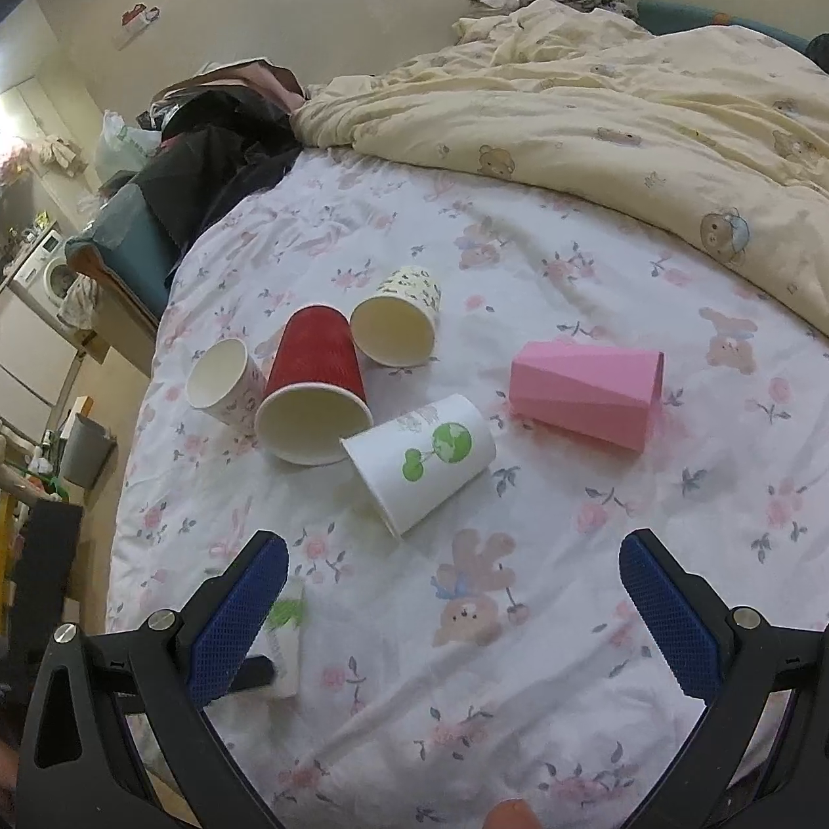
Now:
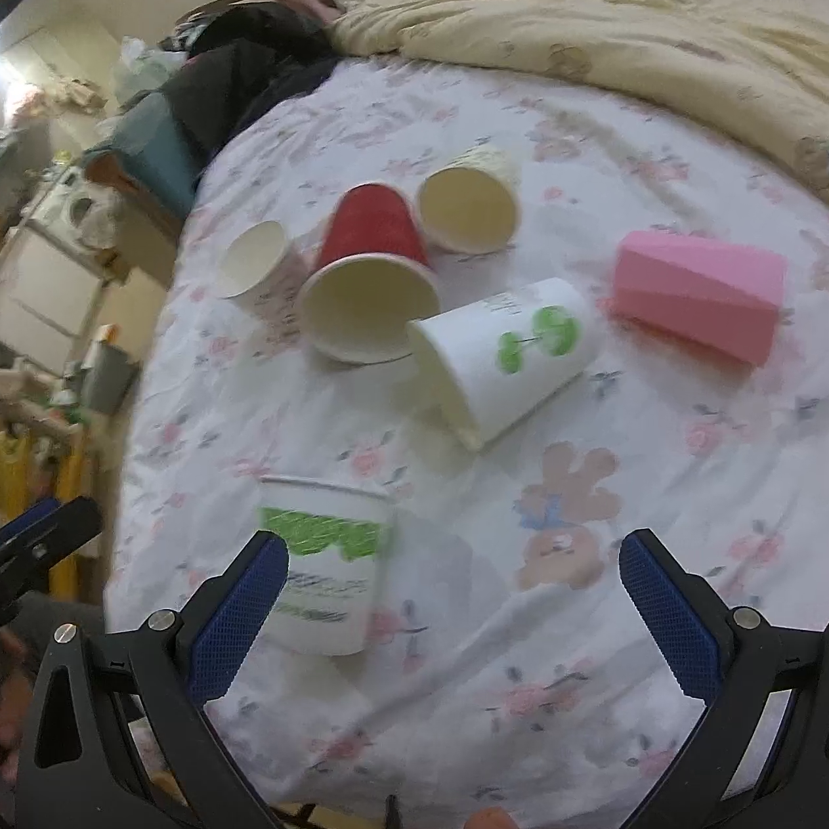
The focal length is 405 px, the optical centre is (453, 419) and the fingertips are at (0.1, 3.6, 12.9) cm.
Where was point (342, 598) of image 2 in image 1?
[298, 657]
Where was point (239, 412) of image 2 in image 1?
[212, 503]
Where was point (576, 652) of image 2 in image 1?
[484, 695]
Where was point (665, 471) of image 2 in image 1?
[556, 548]
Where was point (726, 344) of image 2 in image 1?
[610, 436]
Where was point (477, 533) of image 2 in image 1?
[403, 602]
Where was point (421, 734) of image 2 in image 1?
[366, 764]
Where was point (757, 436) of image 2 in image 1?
[644, 510]
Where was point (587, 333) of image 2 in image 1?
[480, 441]
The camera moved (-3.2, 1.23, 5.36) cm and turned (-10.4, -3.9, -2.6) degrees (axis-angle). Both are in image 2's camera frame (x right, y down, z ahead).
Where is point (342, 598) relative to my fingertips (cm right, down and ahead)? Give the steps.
Same point in image 1: (298, 657)
Lens distortion: too large to triangulate
Depth by eye ≈ 16.7 cm
Right of the camera ≈ -5.1 cm
Down from the camera ≈ 8.1 cm
From the fingertips = (right, down, depth) - fingertips = (-5.1, 8.1, 16.7) - (0.1, 3.6, 12.9) = (-5.2, 4.5, 3.8) cm
Would the fingertips close on that exact spot? no
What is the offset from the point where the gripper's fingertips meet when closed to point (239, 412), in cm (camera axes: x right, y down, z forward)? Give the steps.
Same point in image 1: (212, 503)
Lens distortion: too large to triangulate
Depth by eye ≈ 28.2 cm
Right of the camera ≈ -16.6 cm
Down from the camera ≈ -0.5 cm
From the fingertips = (right, down, depth) - fingertips = (-16.6, -0.5, 28.2) - (0.1, 3.6, 12.9) = (-16.7, -4.1, 15.3) cm
Would the fingertips close on that exact spot? no
